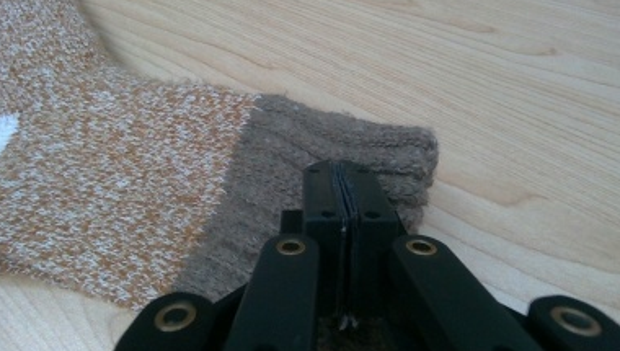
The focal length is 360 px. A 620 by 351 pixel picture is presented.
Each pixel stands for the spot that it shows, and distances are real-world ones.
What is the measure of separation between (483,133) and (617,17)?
13.2 centimetres

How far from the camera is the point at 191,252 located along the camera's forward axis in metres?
0.11

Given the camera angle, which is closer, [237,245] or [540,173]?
[237,245]

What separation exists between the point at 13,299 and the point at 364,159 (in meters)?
0.14

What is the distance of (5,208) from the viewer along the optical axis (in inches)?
4.69

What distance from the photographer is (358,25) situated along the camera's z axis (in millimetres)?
205

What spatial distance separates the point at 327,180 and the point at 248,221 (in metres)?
0.04

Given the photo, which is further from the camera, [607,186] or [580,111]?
[580,111]

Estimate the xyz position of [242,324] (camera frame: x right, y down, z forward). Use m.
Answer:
(-0.010, 0.022, 0.052)

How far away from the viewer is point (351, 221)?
0.263ft

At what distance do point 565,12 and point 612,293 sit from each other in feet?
0.56

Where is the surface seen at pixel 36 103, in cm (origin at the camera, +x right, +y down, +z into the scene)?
(-13.0, -3.4, 16.3)

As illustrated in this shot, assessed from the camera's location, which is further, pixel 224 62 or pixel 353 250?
pixel 224 62

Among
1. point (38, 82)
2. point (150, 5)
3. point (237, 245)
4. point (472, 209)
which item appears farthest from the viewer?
point (150, 5)

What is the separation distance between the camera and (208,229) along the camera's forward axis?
0.12 metres

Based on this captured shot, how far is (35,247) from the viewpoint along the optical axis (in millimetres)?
108

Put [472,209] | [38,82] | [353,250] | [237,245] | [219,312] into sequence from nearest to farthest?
[219,312] → [353,250] → [237,245] → [472,209] → [38,82]

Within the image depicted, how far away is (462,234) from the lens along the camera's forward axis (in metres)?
0.14

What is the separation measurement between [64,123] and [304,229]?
14.0 centimetres

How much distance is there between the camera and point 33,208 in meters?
0.12

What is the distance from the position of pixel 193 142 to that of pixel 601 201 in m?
0.17

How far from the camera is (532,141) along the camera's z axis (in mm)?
161

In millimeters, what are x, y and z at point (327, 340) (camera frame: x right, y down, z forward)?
(4, 42, 90)
